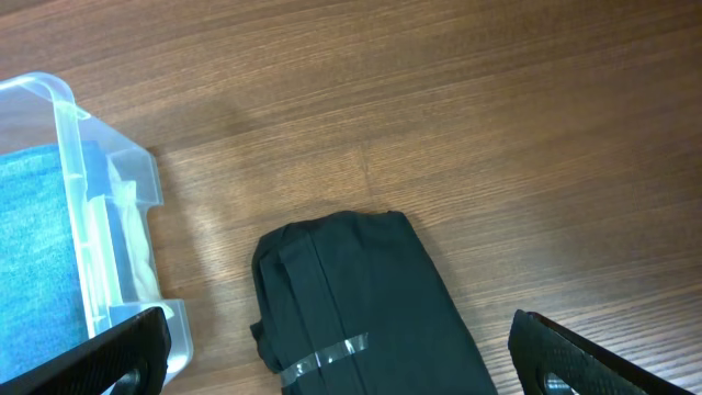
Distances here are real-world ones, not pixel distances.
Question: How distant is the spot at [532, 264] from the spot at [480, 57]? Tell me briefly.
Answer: Approximately 8.8 in.

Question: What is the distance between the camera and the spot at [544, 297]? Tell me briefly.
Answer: 13.6 in.

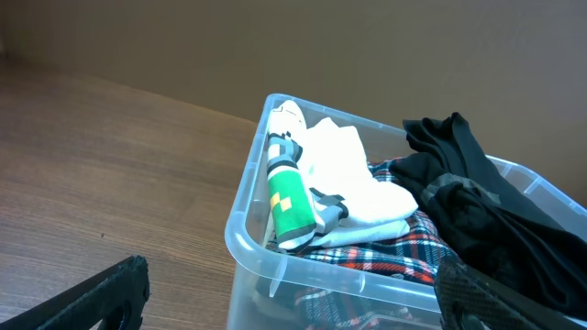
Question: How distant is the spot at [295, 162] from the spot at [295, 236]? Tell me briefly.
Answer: Approximately 2.8 in.

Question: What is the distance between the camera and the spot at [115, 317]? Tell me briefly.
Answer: 3.2 in.

